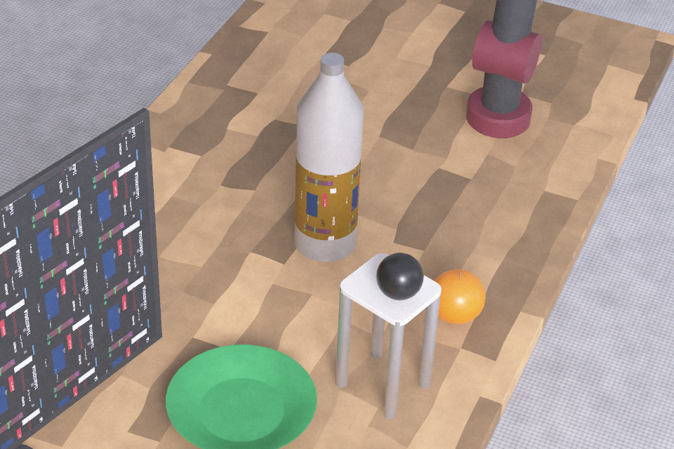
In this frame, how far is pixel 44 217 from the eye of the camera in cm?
153.9

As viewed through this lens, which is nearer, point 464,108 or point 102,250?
point 102,250

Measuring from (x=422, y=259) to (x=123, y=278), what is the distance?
0.549 meters

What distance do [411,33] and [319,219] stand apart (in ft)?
1.978

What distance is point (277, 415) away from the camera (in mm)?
1878

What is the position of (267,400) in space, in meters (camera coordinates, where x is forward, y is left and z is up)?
(1.896, 0.088, -0.222)

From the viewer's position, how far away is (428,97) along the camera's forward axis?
240.7cm

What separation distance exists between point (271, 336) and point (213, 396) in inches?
5.24

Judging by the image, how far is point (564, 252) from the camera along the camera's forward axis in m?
2.134

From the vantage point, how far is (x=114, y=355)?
175.5cm

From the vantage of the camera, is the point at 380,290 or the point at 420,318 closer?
the point at 380,290

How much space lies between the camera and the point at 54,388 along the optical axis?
168.8 centimetres

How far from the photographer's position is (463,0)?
2.628 meters

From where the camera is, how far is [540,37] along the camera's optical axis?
227.1 cm

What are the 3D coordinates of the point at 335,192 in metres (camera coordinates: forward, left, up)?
(2.022, 0.002, 0.043)

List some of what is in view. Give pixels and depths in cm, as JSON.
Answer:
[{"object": "bottle", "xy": [328, 165], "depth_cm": 199.0}, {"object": "ball", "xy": [399, 276], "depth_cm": 176.2}]

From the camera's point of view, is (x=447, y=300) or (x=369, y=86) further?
(x=369, y=86)

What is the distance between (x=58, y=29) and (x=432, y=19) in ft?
4.440
